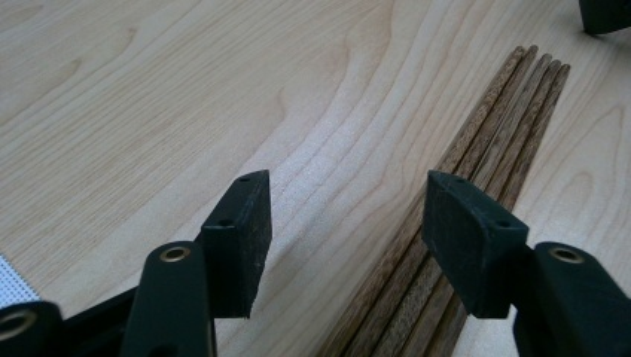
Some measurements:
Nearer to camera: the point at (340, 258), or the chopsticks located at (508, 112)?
the point at (340, 258)
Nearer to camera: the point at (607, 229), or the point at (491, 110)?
the point at (607, 229)
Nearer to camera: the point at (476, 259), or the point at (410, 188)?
the point at (476, 259)
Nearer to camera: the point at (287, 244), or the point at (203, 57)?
the point at (287, 244)
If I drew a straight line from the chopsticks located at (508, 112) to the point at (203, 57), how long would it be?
6.0in
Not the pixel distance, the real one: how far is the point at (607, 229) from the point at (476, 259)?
3.7in
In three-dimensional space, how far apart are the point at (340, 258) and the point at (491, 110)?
4.0in
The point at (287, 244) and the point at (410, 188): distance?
2.1in
